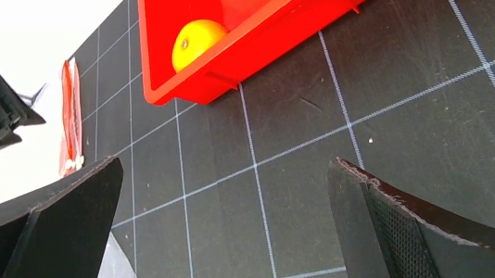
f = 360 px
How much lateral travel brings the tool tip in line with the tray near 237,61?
Should be 1.0 cm right.
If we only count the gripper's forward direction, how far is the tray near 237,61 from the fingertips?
Roughly 19.4 cm.
